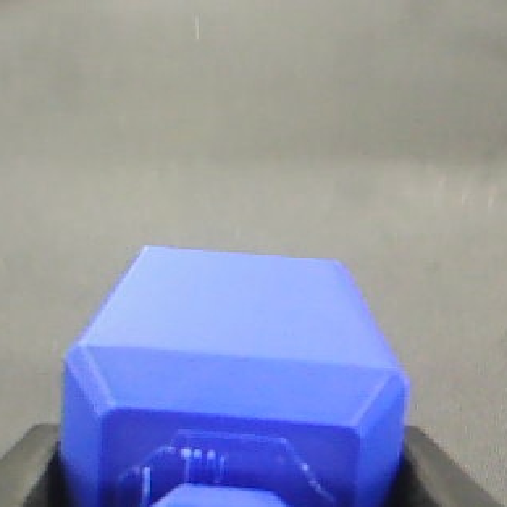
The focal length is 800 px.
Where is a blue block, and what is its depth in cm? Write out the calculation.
Position in the image: (238, 389)
Endpoints: (59, 452), (393, 478)
Apparent span = sqrt((393 - 59)^2 + (478 - 452)^2) = 335 px
Physical span ≈ 4.5 cm
Distance from the camera = focal length * physical span / apparent span = 800 * 4.5 / 335 = 10.7 cm
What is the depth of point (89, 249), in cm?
56.9
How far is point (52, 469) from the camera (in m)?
0.106
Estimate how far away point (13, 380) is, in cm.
47.3
